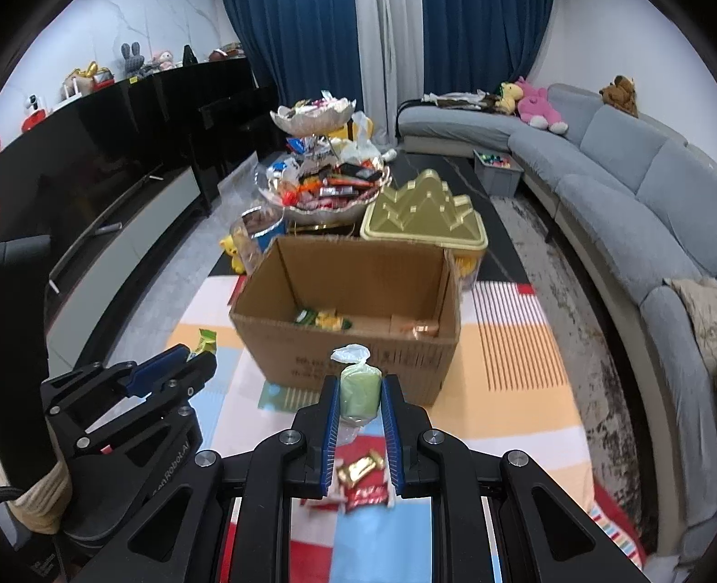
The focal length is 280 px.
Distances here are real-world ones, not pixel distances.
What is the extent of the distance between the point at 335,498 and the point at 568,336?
98.1cm

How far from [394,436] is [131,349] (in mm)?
1349

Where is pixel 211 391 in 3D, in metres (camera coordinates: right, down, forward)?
(-0.226, 0.150, 0.370)

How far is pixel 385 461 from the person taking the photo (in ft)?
0.953

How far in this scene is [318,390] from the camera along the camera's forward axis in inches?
14.06

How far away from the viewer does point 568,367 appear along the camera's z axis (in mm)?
732

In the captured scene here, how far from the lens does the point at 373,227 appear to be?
1.429 ft

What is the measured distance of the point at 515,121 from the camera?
5.066ft

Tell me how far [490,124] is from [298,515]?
6.800 feet

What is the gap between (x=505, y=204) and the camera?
58.07 inches

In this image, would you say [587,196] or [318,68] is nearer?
[587,196]

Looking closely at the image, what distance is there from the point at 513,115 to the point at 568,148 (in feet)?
2.481

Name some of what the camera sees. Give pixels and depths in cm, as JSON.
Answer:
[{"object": "red sweet", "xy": [366, 496], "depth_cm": 24.8}, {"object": "gold sweet", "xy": [359, 469], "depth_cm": 27.8}, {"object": "pale green wrapped sweet", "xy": [359, 389], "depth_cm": 11.3}, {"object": "box", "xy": [295, 357], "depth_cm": 29.5}]

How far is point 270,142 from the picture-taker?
84.89 inches

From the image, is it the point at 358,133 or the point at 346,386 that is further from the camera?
the point at 358,133

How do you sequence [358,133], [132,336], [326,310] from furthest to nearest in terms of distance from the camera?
[132,336] > [358,133] > [326,310]

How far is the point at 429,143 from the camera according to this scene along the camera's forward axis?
5.419ft

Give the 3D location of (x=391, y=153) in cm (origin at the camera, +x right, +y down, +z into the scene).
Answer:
(11.5, -48.6, 90.1)
